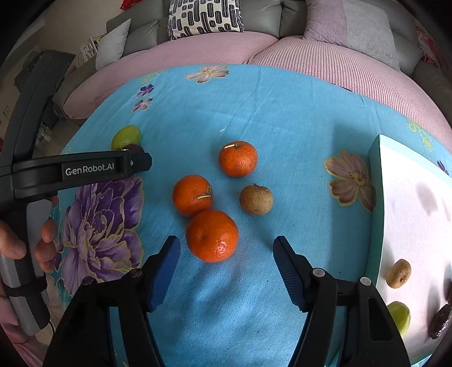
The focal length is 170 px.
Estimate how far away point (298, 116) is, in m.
0.189
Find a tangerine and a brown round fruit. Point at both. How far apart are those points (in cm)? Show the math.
Tangerine: at (211, 233), depth ≈ 11.3 cm
Brown round fruit: at (256, 199), depth ≈ 12.8 cm
Offset across the image ≈ 4.0 cm
Depth offset = 12.8 - 11.3 = 1.5 cm
Total distance = √(offset across the image² + depth offset²) = √(4.0² + 1.5²) = 4.3 cm
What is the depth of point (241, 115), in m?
0.203
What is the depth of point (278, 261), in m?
0.099
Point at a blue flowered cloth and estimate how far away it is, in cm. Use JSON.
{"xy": [229, 312], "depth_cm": 10.8}
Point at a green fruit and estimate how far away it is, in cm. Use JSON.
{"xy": [129, 134], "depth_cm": 19.6}
